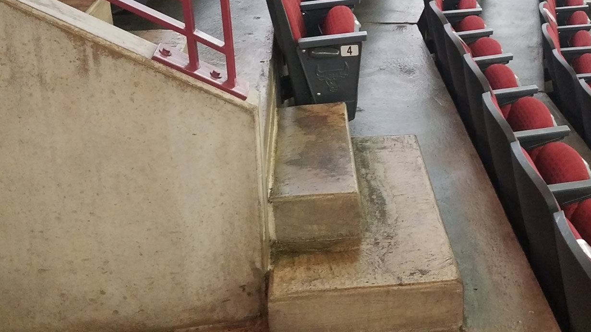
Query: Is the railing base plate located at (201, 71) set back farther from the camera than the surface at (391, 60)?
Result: No.
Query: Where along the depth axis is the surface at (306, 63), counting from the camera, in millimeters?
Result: 4619
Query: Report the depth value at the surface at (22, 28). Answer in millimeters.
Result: 3529
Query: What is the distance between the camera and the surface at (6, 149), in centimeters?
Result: 364.7
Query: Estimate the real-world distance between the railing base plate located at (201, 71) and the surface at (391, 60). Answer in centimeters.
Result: 214.0
